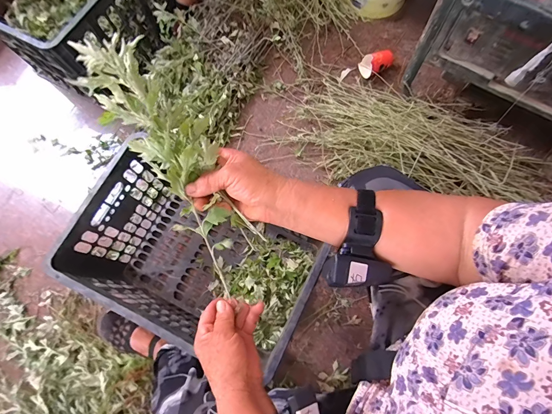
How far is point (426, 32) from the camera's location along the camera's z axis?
2.404 ft

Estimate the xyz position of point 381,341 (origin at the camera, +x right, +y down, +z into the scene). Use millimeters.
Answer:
(139, 177, 388)

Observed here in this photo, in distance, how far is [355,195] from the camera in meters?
0.336

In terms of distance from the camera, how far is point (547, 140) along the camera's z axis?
798 millimetres

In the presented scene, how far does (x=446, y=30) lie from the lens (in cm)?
71.1

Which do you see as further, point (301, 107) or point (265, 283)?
point (301, 107)

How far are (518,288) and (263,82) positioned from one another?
0.970 meters

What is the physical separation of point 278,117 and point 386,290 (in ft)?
2.451

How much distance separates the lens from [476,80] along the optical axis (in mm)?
758

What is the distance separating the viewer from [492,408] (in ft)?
0.592

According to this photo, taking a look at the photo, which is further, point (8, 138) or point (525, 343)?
point (8, 138)

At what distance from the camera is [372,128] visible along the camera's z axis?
842mm

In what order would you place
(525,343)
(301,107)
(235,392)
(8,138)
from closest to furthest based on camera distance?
(525,343) → (235,392) → (301,107) → (8,138)

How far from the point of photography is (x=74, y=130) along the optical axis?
102.5 cm

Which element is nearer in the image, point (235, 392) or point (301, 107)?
point (235, 392)

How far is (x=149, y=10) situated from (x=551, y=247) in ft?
4.022

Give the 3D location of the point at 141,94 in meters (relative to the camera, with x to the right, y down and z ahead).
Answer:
(-0.156, -0.132, 0.367)

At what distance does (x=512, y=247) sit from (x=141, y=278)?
2.740 ft

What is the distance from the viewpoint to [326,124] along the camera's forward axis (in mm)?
917

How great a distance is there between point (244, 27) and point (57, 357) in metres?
1.120

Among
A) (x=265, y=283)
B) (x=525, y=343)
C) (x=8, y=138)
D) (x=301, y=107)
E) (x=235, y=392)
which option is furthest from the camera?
(x=8, y=138)

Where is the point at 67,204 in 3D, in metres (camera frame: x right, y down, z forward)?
(-0.637, -0.007, 0.963)

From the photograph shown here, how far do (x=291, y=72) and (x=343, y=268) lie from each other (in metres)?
0.913
